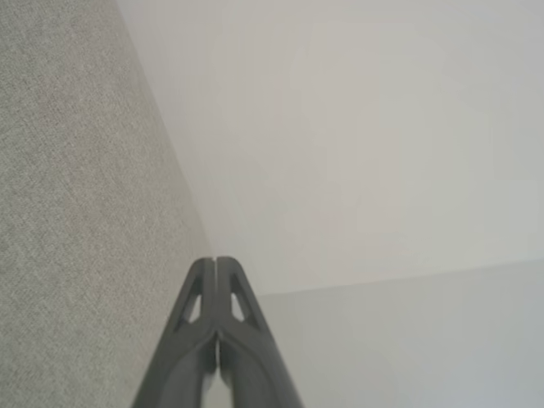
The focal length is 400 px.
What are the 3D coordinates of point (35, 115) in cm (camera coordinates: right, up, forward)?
(-13.3, 5.0, 21.4)

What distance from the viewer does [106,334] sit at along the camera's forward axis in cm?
24.7

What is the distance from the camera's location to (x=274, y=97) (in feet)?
2.056

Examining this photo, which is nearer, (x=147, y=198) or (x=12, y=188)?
(x=12, y=188)

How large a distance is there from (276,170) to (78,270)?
0.491m

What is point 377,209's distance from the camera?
0.726 metres

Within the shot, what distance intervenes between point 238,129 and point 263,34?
15.0 centimetres

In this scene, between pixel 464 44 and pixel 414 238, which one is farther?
pixel 414 238

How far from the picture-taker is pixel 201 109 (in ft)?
2.095

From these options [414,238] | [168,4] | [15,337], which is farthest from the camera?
[414,238]

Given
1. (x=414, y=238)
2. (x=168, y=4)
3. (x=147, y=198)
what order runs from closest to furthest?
(x=147, y=198) → (x=168, y=4) → (x=414, y=238)

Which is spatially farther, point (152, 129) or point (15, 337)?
point (152, 129)

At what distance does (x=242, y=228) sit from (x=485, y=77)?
0.447 metres

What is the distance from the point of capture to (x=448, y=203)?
71.0 cm

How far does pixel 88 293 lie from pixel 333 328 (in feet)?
2.542

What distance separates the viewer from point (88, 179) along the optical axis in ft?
0.843

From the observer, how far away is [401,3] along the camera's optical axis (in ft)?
1.752

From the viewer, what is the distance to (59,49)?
0.251 m

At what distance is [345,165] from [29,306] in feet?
1.835

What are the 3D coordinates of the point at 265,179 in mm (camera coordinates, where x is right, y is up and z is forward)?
(-12, 44, 706)

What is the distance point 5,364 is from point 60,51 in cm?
19.4

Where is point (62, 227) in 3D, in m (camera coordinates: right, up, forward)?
(-0.121, -0.014, 0.222)

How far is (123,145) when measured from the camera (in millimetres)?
317
